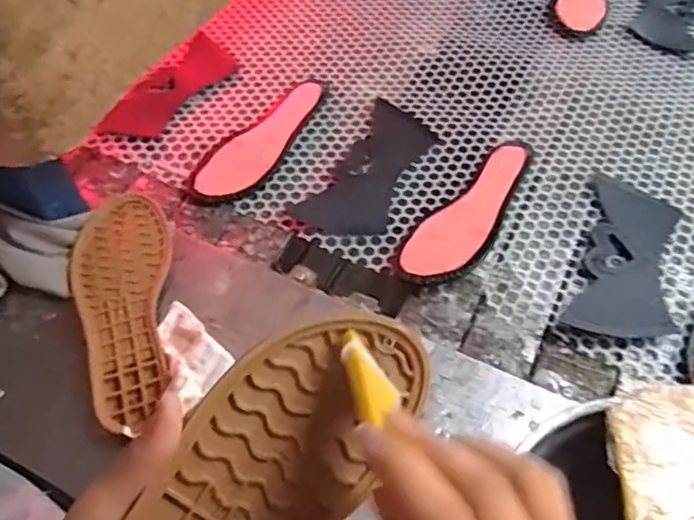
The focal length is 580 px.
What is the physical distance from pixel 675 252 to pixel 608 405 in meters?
0.265

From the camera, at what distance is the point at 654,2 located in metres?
0.836

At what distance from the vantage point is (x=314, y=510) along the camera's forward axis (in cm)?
26.2

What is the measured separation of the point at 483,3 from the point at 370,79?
0.800 ft

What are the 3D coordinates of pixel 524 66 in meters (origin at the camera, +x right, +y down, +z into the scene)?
(0.230, -0.252, 0.752)

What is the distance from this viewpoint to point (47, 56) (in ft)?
1.434

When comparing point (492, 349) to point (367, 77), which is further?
point (367, 77)

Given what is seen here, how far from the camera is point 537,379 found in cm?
50.7

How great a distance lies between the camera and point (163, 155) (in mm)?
660

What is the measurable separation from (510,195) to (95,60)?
16.13 inches

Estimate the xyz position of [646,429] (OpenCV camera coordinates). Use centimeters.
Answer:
(19.6, 11.1, 38.0)

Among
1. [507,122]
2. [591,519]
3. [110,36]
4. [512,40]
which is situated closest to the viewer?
[591,519]

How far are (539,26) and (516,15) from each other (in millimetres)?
39

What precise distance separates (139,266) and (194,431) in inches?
12.00

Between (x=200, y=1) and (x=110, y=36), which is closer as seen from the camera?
(x=110, y=36)

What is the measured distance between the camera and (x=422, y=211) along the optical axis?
0.618 meters

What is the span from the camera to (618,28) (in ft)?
2.635

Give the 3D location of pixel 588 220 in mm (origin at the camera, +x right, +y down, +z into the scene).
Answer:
(253, -42, 607)

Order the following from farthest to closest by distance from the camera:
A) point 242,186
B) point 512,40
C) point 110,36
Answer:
point 512,40 → point 242,186 → point 110,36

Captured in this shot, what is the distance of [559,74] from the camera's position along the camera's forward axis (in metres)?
0.743

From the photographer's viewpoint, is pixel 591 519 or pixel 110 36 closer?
pixel 591 519

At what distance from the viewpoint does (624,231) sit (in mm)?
593

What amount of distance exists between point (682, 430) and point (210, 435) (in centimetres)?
30.4
